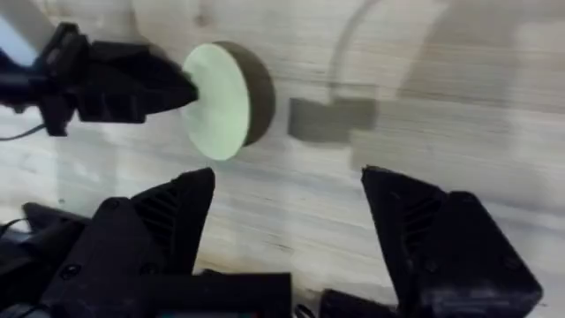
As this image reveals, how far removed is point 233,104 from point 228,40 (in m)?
0.07

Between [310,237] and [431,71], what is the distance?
217 mm

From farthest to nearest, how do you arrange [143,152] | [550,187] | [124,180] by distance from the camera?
1. [124,180]
2. [143,152]
3. [550,187]

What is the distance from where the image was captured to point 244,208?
0.39 m

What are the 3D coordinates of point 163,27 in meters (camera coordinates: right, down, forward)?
(-0.128, -0.132, 0.336)

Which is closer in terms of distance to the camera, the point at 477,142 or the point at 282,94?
the point at 477,142

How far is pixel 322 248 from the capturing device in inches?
14.80

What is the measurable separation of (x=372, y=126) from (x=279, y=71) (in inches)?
4.09

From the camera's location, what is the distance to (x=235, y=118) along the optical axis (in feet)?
1.01

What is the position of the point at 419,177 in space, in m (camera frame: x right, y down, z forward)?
(0.128, 0.023, 0.309)

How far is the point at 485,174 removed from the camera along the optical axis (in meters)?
0.29

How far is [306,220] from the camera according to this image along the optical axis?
0.37 meters

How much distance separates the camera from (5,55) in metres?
0.25

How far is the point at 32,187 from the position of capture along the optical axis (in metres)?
0.52

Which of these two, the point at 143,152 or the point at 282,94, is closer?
the point at 282,94

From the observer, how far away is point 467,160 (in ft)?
0.95

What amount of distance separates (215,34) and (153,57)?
7.0cm

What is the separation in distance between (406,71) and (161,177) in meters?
0.32

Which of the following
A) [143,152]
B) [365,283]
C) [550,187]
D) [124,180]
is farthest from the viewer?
[124,180]

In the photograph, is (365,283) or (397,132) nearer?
(397,132)

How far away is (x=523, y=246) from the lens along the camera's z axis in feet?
0.99

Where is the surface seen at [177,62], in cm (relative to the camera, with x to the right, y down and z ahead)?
(-11.6, -9.9, 34.7)

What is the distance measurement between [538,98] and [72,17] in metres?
0.47
